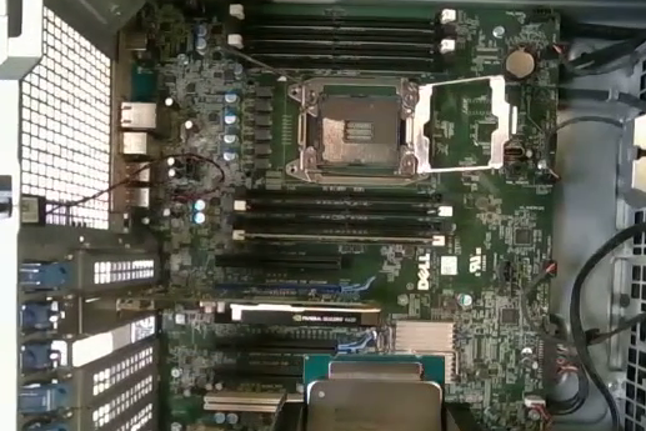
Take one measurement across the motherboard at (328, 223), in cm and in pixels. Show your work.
True size: about 29.1 cm
Opposite edges: (151, 223), (550, 223)
Size in the image = 550 - 151 = 399 px
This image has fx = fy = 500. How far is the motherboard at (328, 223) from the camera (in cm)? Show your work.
Distance from the camera = focal length * true size / size in the image = 500 * 29.1 / 399 = 36.5 cm
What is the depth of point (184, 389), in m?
0.36
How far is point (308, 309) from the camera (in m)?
0.29
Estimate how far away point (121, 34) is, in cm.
32.6
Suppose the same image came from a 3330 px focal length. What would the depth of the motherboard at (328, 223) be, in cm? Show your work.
Distance from the camera = focal length * true size / size in the image = 3330 * 29.1 / 399 = 242.9 cm
